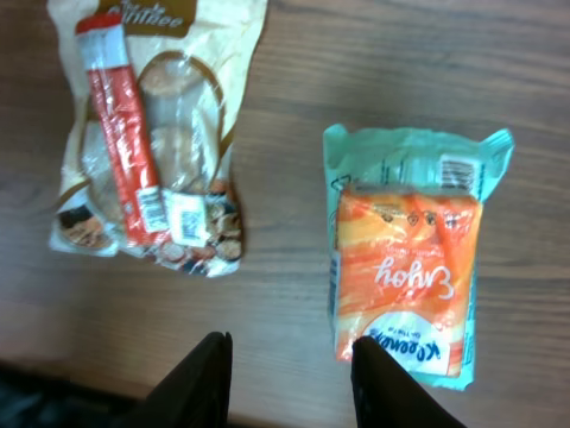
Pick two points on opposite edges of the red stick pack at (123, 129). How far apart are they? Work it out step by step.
True size: about 2.8 cm
Opposite edges: (105, 134), (145, 125)
Size in pixels = sqrt((145 - 105)^2 + (134 - 125)^2) = 41 px
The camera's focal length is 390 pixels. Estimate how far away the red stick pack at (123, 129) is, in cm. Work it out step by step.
Distance = focal length * true size / size in pixels = 390 * 2.8 / 41 = 26.6 cm
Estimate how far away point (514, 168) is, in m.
0.26
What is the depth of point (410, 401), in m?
0.06
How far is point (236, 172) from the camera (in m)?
0.29
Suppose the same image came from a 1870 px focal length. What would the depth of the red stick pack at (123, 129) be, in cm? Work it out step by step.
Distance = focal length * true size / size in pixels = 1870 * 2.8 / 41 = 127.7 cm
